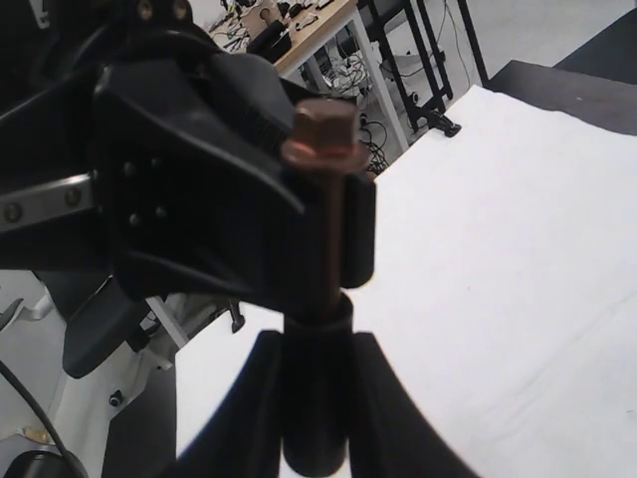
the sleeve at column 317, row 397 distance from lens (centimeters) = 10
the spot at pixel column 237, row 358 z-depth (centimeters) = 54
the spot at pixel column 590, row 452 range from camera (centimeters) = 29
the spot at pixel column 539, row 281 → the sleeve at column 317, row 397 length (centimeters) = 35
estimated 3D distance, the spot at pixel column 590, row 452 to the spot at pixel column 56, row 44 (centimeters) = 34
